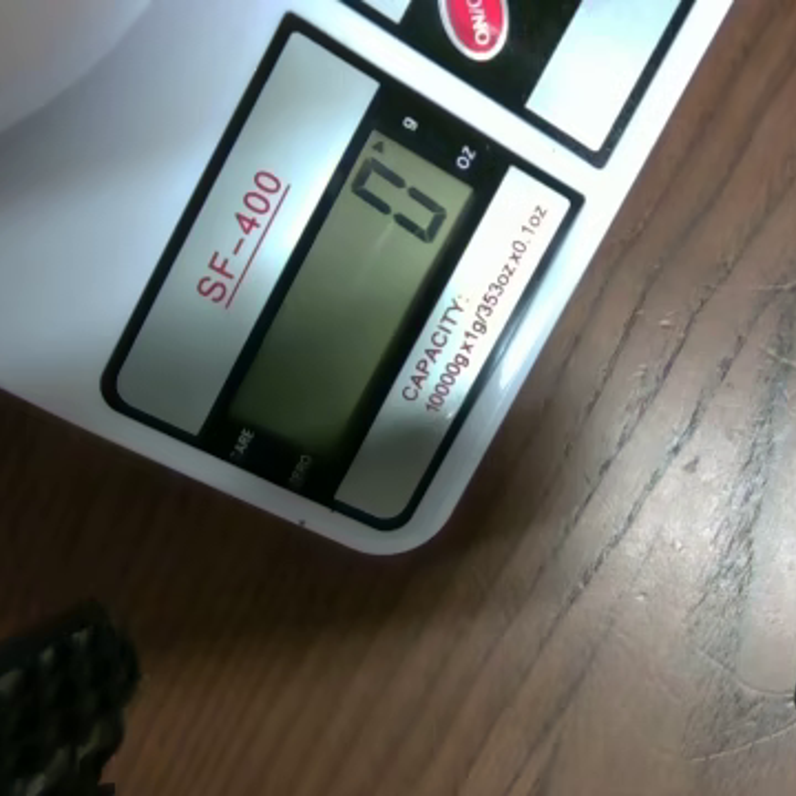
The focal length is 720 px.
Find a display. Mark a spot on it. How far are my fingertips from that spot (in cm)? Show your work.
Where the fingertips would meet: pixel (466, 653), depth ≈ 9.5 cm
Display: pixel (396, 208), depth ≈ 11.9 cm
Forward = object depth - fingertip depth = 11.9 - 9.5 = 2.4 cm
Right of the fingertips ≈ -1.2 cm
Down from the fingertips ≈ -6.5 cm
Distance = √(forward² + right² + down²) = √(2.4² + (-1.2)² + (-6.5)²) = 7.0 cm
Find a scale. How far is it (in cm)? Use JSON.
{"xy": [255, 257], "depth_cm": 11.6}
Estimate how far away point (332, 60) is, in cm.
11.3
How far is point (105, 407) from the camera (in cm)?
11.5
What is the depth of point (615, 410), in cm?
14.6
